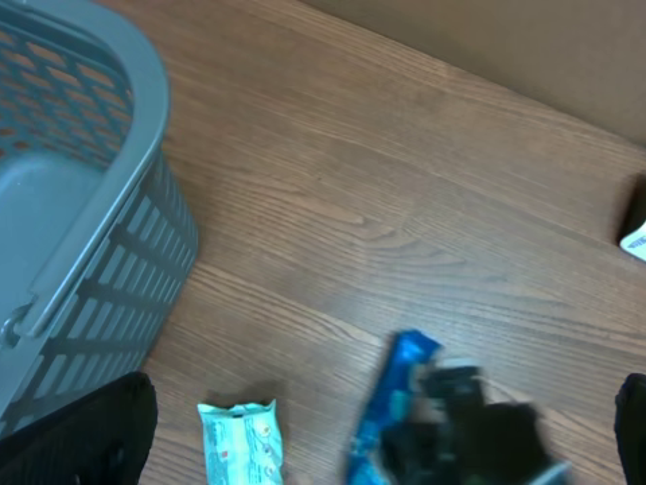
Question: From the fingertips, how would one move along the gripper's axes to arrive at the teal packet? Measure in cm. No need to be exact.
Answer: Left by 13 centimetres; down by 27 centimetres; forward by 22 centimetres

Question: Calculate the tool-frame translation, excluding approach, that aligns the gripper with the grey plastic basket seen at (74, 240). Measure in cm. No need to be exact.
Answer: Left by 15 centimetres; down by 2 centimetres

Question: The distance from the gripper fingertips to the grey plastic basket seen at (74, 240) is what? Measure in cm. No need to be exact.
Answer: 20 centimetres

